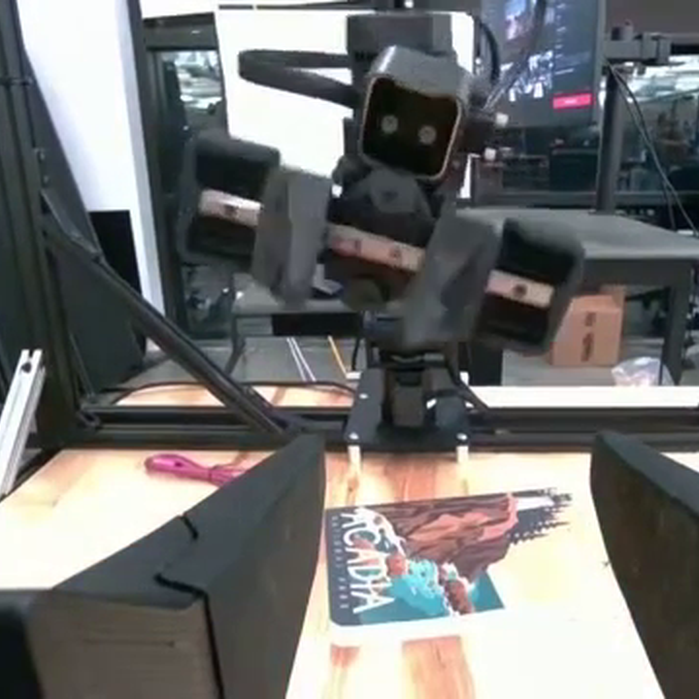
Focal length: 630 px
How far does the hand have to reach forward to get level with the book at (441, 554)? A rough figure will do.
11 inches.
